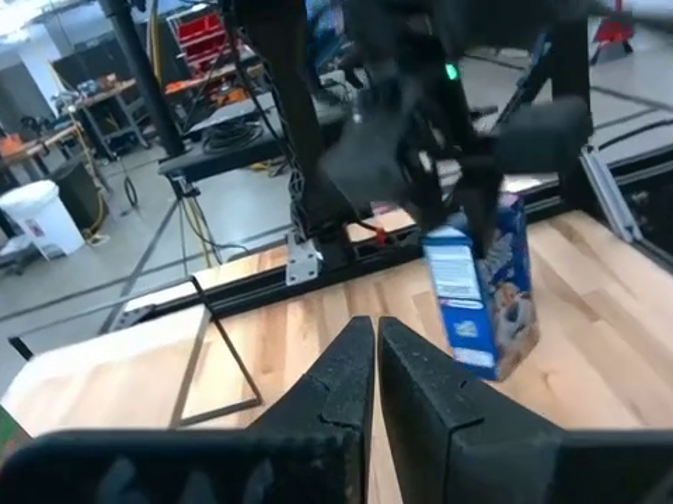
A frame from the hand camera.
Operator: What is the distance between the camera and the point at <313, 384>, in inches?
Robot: Maybe 2.8 in.
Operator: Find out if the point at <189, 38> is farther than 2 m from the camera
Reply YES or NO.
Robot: YES.
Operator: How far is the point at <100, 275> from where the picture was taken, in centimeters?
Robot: Its depth is about 324.5 cm.
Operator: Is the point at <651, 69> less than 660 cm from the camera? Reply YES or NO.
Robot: YES.
